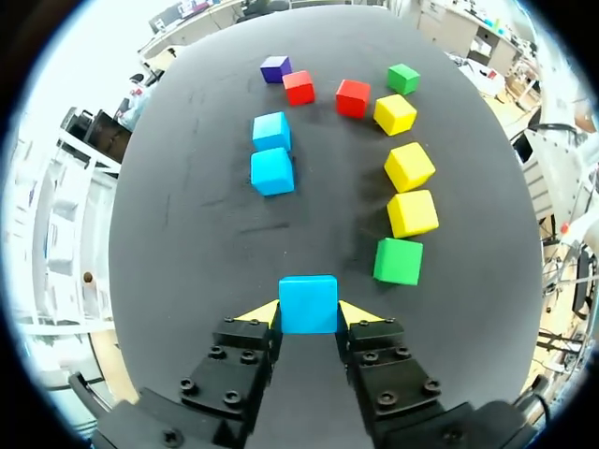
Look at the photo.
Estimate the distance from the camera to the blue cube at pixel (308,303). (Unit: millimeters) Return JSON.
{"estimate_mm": 105}
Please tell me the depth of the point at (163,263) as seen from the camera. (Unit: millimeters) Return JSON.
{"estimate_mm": 185}
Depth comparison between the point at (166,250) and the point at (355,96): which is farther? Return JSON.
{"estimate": "point at (166,250)"}
